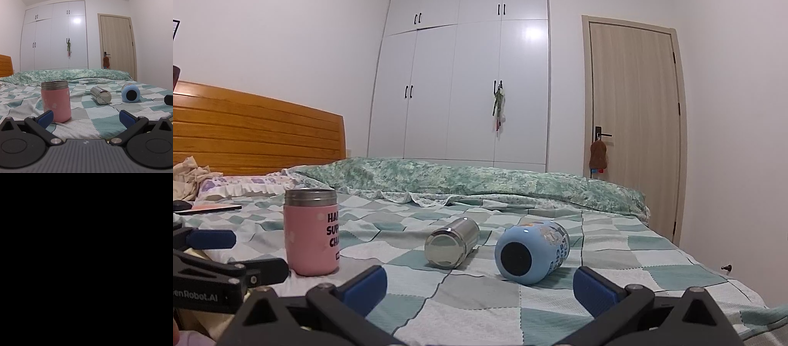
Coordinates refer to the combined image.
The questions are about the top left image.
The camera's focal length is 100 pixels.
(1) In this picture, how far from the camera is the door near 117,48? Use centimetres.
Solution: 231.1 centimetres
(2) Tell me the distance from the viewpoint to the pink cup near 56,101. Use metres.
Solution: 0.254 metres
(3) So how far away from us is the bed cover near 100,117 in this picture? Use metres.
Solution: 0.284 metres
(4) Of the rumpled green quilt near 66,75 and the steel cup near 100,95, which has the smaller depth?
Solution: the steel cup
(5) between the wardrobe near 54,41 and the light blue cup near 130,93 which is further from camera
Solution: the wardrobe
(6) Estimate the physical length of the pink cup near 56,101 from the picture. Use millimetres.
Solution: 111 millimetres
